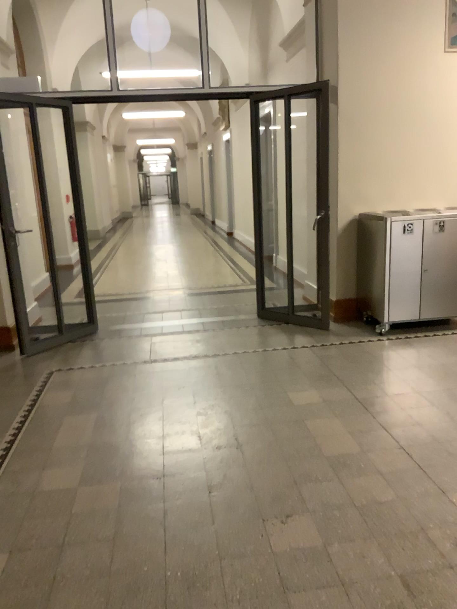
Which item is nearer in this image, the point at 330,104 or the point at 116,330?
the point at 330,104

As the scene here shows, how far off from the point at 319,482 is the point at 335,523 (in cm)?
28

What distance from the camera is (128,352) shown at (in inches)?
166

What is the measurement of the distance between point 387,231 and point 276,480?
254 cm

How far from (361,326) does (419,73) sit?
227 cm

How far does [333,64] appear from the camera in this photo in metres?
4.33

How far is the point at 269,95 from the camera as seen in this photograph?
4.50 metres

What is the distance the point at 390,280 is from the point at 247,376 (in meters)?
1.51

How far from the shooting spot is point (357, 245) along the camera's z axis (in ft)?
15.3

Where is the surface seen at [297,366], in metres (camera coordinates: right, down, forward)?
(0.51, 0.50, 3.72)

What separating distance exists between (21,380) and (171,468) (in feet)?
5.74

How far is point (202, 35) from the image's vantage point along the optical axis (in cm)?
463

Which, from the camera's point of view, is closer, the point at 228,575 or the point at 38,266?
the point at 228,575

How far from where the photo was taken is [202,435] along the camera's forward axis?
279 cm

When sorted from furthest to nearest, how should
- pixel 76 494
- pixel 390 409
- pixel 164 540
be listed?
pixel 390 409 > pixel 76 494 > pixel 164 540

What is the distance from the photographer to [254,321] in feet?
16.1

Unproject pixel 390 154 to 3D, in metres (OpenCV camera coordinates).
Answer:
(1.46, -1.29, 4.59)

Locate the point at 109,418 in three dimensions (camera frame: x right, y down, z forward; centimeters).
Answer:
(-70, 72, 305)

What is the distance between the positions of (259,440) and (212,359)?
4.33 ft

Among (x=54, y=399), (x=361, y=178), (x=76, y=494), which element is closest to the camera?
(x=76, y=494)

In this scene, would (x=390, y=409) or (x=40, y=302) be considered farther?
(x=40, y=302)

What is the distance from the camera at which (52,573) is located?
1849 mm

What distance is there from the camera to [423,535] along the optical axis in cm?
193
